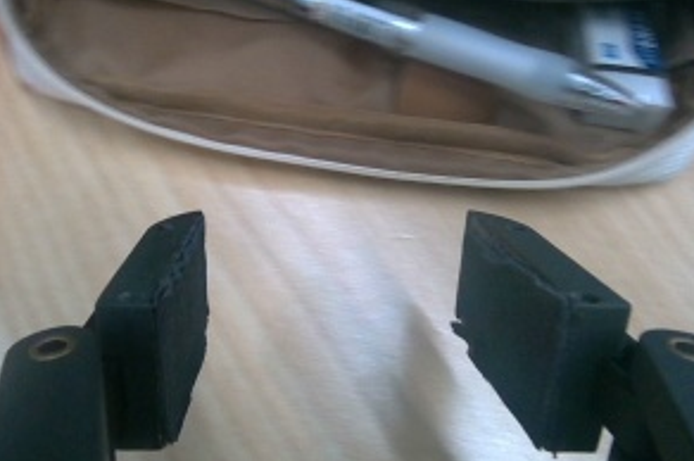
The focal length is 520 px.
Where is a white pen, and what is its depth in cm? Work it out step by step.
Pixel: (543, 74)
Edge pixels: (398, 54), (412, 11)
Size in pixels = √((412 − 398)² + (54 − 11)²) = 45 px
Real size ≈ 1.2 cm
Depth = focal length × real size / size in pixels = 520 × 1.2 / 45 = 13.9 cm
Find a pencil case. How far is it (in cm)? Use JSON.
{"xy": [136, 41], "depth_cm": 16.1}
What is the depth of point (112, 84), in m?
0.153
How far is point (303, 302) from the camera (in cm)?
13.0
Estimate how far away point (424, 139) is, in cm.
14.3
